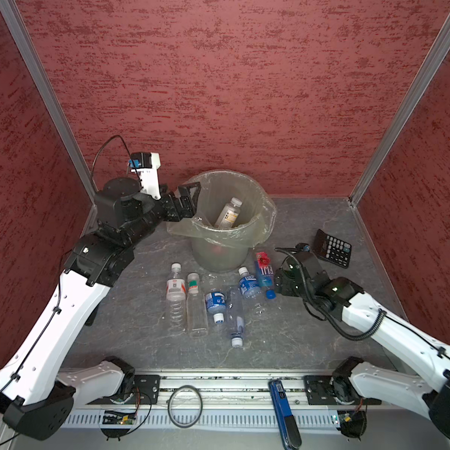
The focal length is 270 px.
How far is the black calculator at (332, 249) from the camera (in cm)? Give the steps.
Opposite edges: (314, 242), (350, 256)
Physical size: about 14.3 cm
Size in the image = sqrt((350 - 314)^2 + (256 - 242)^2) = 39 px
Depth = focal length * physical size / size in the image = 270 * 14.3 / 39 = 99.0 cm
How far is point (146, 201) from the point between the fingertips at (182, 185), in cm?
12.3
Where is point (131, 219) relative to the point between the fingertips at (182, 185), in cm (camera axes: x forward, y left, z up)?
-17.4, 6.6, -8.1
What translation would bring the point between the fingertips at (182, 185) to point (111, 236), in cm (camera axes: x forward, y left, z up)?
-16.6, 10.2, -10.9
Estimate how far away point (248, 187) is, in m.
0.902
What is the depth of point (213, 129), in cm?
100.0
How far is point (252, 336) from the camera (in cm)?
85.5
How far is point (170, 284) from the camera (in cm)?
91.0
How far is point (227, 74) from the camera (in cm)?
84.9
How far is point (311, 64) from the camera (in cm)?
82.5
